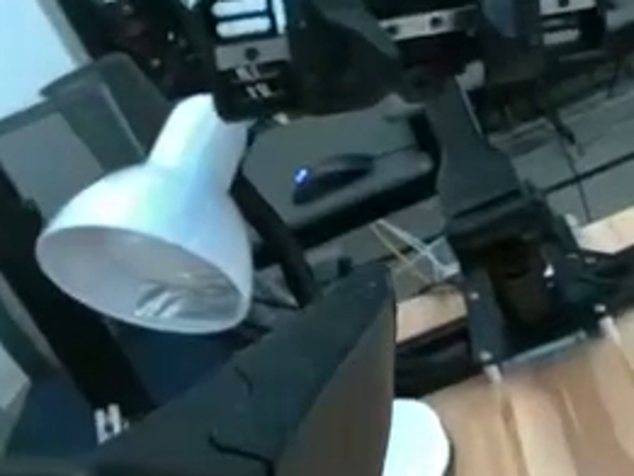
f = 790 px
pixel (569,91) camera range (centimeters) = 349
lens-to-pixel (445,134) distance (centimeters) = 66
pixel (195,132) distance from lens (centimeters) = 54
